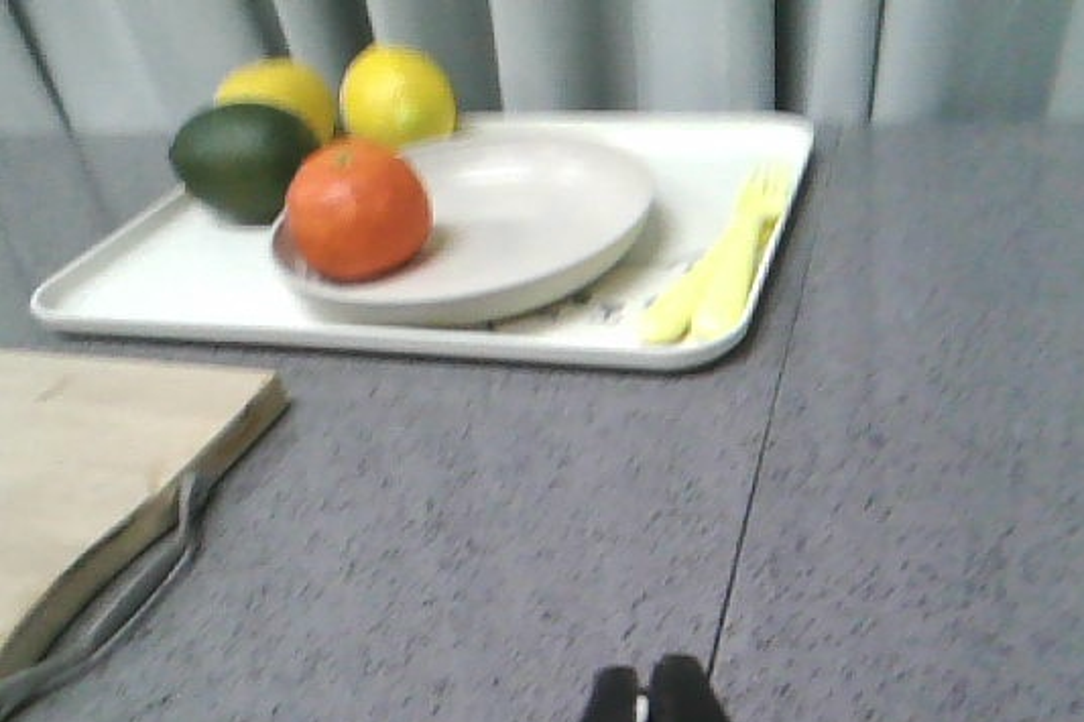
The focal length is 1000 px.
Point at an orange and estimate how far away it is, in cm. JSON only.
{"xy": [356, 202], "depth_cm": 48.8}
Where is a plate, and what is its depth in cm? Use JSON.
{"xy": [537, 212], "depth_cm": 58.2}
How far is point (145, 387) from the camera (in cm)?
43.5
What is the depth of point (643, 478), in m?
0.38
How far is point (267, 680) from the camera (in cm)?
31.5
